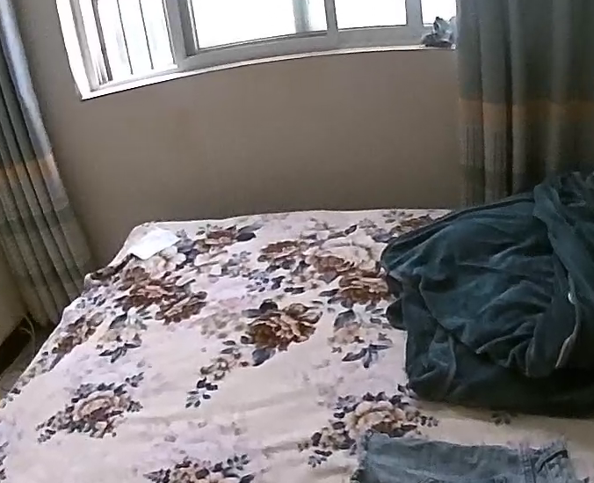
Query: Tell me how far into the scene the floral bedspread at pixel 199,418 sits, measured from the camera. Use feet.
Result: It's about 3.0 feet away.
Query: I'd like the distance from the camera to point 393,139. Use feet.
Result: The depth is 5.3 feet.
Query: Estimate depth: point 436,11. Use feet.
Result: About 5.1 feet from the camera.
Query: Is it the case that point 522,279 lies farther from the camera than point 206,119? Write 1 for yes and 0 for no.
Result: 0
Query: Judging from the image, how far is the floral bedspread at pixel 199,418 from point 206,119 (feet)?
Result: About 3.5 feet, straight-line.
